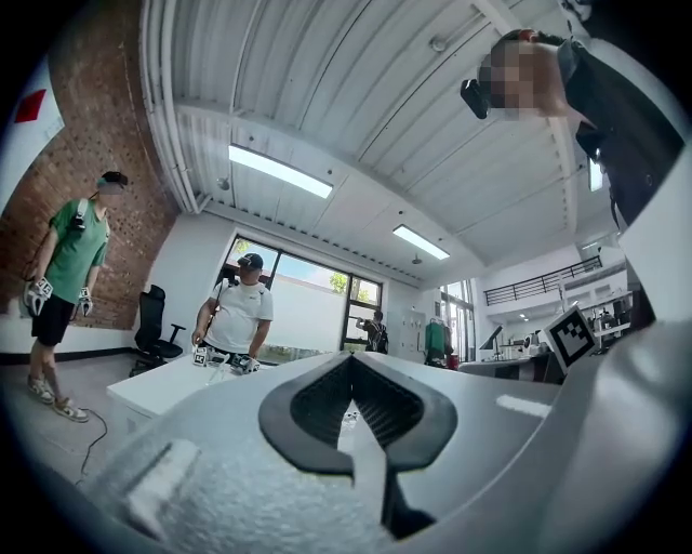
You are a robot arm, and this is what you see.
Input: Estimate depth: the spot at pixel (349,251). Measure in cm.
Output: 350
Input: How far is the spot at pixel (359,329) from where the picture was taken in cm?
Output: 349
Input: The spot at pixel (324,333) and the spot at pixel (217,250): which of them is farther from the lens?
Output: spot at pixel (324,333)
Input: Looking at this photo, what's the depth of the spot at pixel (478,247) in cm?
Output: 263
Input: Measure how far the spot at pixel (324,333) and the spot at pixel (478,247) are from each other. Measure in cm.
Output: 345
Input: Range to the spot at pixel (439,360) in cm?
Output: 358
